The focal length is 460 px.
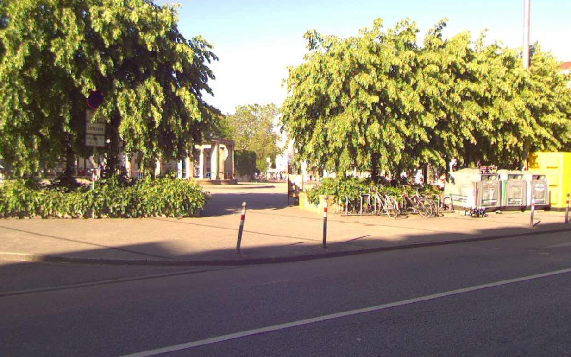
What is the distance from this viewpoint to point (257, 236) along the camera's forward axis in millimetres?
10564

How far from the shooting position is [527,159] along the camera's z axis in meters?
21.0

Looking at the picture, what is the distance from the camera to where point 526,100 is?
1987cm

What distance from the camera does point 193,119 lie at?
15146 millimetres

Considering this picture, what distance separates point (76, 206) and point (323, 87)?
357 inches

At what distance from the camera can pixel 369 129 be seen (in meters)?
15.5

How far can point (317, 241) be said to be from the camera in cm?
989

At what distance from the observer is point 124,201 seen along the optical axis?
1338 cm

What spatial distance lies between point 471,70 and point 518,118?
2.83 metres

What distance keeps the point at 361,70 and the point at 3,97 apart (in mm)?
11096

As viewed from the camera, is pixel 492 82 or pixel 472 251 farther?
pixel 492 82

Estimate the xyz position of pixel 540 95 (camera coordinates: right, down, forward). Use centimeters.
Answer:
(1093, -344, 2016)

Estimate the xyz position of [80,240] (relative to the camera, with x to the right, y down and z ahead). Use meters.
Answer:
(-4.20, 1.21, 9.16)

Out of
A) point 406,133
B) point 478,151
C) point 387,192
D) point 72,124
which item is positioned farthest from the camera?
point 478,151

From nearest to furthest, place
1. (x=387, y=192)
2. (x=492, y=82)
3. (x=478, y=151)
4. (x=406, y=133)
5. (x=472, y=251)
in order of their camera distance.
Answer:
(x=472, y=251) < (x=387, y=192) < (x=406, y=133) < (x=492, y=82) < (x=478, y=151)

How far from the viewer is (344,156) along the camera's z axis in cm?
1629

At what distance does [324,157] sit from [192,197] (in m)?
5.32

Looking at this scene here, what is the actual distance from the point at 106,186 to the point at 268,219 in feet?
16.1

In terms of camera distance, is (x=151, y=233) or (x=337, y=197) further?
(x=337, y=197)

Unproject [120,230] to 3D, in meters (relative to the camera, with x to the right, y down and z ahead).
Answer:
(-3.92, 1.18, 10.66)

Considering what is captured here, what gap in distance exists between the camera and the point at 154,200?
1365 centimetres

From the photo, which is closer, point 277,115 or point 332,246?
point 332,246

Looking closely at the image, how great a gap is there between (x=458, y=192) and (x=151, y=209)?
1143cm
